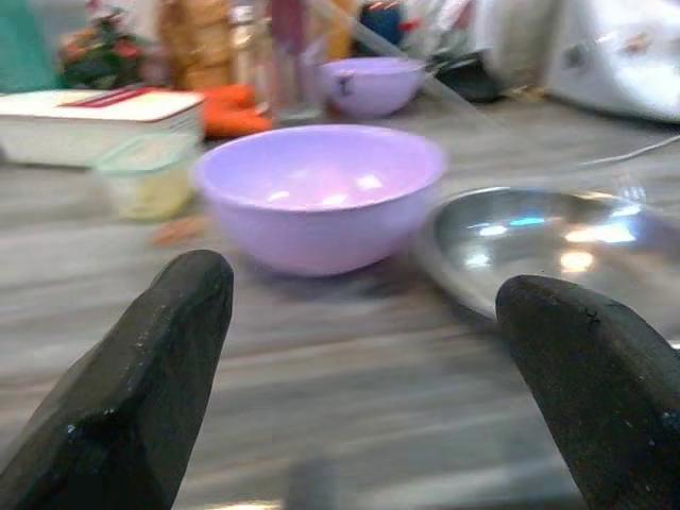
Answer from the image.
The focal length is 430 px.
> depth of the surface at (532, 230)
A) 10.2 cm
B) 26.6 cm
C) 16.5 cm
B) 26.6 cm
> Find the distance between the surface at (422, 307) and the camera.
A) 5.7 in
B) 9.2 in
B) 9.2 in
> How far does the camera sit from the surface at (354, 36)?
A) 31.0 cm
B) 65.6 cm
B) 65.6 cm
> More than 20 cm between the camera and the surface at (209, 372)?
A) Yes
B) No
B) No
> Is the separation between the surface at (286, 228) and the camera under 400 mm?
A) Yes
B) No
A) Yes
